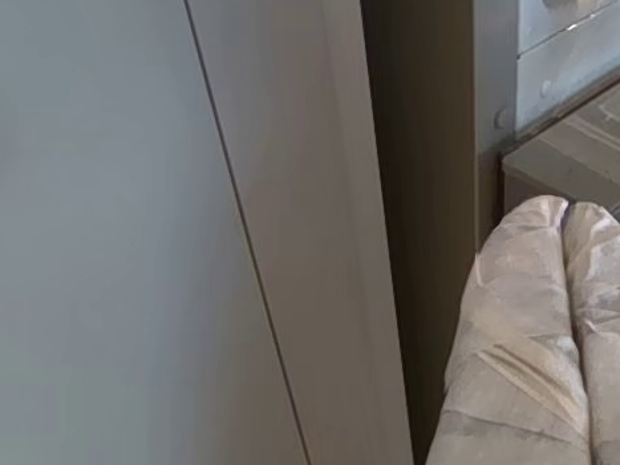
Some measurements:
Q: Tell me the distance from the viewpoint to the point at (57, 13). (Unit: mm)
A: Looks like 261 millimetres.
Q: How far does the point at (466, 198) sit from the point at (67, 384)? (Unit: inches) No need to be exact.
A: ~7 inches
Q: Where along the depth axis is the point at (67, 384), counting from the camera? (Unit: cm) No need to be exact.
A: 33 centimetres, roughly.
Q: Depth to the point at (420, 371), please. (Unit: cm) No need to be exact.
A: The depth is 53 centimetres.
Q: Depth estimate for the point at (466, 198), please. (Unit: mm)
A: 407 millimetres or so.
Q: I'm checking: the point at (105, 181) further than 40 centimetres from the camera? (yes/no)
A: No
